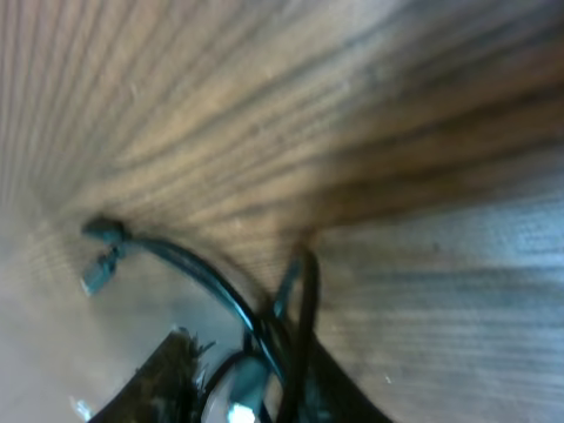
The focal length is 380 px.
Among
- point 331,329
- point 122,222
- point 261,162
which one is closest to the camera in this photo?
point 261,162

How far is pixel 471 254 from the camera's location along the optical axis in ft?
0.306

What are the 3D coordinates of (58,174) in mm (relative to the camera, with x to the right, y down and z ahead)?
(-118, -19, 191)

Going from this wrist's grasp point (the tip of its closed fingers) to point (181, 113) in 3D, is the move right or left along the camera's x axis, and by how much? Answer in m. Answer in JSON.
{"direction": "left", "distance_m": 0.023}

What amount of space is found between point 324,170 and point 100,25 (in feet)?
0.274

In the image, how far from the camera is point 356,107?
87 millimetres

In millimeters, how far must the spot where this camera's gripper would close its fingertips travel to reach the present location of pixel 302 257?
39

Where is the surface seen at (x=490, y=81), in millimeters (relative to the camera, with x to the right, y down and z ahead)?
(37, -23, 71)

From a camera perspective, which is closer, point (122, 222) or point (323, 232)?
point (323, 232)

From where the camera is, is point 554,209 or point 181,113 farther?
point 181,113

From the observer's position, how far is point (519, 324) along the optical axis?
0.097 meters

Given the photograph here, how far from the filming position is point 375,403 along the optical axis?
0.496ft

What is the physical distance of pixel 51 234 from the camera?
0.821 ft

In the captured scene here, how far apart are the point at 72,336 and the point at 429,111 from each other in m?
0.454

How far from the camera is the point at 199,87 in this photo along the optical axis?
107 mm

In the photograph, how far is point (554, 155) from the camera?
0.073 meters

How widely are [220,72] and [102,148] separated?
0.259ft

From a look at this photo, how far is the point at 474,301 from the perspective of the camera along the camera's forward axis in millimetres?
100

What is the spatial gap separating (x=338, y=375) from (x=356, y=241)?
0.151 feet

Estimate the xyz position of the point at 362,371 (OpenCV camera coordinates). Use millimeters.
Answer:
(29, 59, 144)

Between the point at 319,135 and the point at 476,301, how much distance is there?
58 mm

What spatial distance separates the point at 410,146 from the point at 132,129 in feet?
0.319

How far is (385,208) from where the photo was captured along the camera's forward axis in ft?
0.323

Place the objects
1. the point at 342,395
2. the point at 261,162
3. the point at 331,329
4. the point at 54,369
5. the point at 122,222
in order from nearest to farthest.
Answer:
the point at 342,395 → the point at 261,162 → the point at 331,329 → the point at 122,222 → the point at 54,369

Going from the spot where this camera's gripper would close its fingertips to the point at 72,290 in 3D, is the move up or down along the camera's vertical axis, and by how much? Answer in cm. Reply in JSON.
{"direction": "down", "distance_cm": 3.1}

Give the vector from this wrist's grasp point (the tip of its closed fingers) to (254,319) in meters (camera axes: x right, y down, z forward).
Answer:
(-0.003, 0.008, 0.055)
